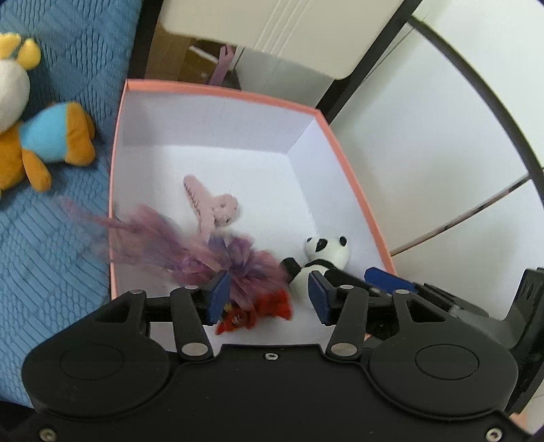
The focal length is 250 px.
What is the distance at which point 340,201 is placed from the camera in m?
0.38

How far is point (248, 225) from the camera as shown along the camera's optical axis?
369 millimetres

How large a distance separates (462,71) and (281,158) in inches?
15.52

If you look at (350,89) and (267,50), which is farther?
(350,89)

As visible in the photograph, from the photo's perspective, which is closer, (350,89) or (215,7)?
(215,7)

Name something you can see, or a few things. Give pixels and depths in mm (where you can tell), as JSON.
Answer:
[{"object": "open box", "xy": [218, 94], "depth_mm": 328}, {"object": "blue textured cover", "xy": [51, 238]}]

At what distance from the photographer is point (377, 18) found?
0.916ft

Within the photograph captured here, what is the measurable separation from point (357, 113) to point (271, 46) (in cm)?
29.1

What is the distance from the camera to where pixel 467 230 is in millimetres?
315

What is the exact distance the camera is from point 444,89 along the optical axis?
32.8cm

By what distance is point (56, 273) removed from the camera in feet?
0.71

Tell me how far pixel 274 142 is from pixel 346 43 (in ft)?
0.75

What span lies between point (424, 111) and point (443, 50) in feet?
0.46

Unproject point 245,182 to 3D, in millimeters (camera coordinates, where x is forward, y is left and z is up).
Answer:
(407, 41, 57)

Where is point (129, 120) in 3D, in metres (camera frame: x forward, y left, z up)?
(0.290, 0.194, 0.134)

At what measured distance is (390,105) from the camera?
0.44 meters

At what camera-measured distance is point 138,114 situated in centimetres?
29.2

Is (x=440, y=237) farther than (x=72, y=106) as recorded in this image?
Yes
